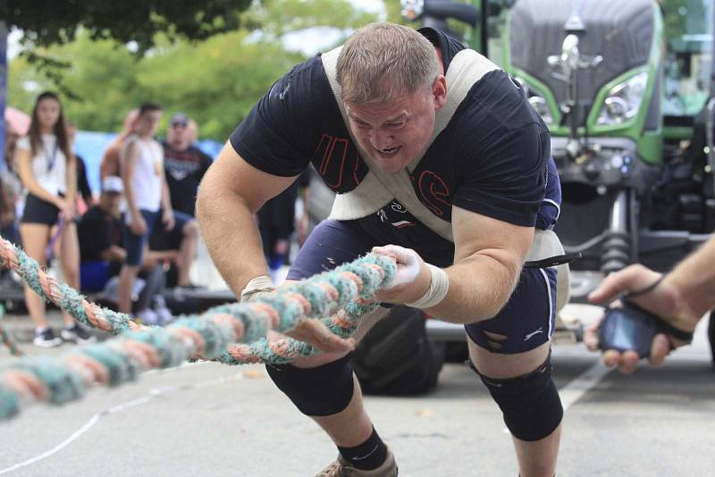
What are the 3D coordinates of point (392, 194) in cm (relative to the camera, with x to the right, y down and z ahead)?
(11, -13, 341)

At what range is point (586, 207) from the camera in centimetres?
662

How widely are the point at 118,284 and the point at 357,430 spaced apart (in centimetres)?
593

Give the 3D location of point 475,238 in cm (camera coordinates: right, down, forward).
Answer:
(32, 0, 305)

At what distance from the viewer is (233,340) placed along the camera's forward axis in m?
2.07

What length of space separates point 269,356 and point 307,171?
20.6 feet

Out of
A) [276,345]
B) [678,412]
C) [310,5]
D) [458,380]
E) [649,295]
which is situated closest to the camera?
[649,295]

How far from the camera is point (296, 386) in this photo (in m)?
3.49

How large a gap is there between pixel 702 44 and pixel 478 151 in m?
5.08

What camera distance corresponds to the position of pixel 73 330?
26.7ft

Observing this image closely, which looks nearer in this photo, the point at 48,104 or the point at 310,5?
the point at 48,104

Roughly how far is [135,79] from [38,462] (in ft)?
72.1

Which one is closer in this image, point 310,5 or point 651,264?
point 651,264

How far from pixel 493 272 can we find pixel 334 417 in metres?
0.92

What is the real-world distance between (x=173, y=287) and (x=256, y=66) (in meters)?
15.1

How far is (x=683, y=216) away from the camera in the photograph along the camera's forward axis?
721cm

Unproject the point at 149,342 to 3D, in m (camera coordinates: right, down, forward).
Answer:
(-0.35, 0.18, 1.92)

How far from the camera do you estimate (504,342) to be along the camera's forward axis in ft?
11.5

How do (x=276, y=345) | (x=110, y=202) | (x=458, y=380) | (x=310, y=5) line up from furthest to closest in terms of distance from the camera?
1. (x=310, y=5)
2. (x=110, y=202)
3. (x=458, y=380)
4. (x=276, y=345)

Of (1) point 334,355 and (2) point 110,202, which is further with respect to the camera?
(2) point 110,202

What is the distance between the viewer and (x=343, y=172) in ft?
11.1

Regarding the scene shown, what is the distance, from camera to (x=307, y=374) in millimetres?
3463

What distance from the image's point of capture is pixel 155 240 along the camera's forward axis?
9625 mm
